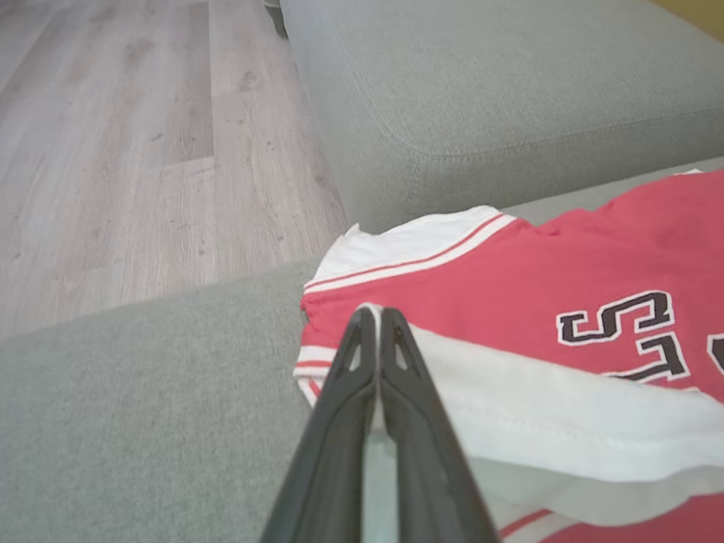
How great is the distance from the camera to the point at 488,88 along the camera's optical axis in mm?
434

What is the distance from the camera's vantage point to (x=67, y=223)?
2.835 ft

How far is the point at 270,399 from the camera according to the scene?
0.205 meters

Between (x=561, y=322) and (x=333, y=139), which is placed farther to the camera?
(x=333, y=139)

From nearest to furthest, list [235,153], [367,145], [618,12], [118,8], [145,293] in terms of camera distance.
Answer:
[367,145]
[618,12]
[145,293]
[235,153]
[118,8]

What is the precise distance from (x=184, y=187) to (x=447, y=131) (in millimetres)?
718

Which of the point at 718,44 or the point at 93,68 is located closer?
the point at 718,44

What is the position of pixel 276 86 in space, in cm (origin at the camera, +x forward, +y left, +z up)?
(120.2, 26.0, 56.1)

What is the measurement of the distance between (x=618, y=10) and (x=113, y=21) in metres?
1.907

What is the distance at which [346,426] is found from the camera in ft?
0.222

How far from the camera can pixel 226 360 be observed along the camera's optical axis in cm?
22.7

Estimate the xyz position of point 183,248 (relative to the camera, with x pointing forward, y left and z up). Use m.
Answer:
(0.799, 0.362, 0.047)

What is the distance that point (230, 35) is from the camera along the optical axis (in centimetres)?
147.0

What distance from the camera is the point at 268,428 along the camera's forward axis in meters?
0.195

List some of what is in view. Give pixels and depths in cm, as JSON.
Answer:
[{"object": "grey cushion", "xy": [519, 90], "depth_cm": 43.0}]

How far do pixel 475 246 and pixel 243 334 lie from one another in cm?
16.1

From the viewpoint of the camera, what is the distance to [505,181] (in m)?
0.412

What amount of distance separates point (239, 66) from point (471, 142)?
1167 millimetres
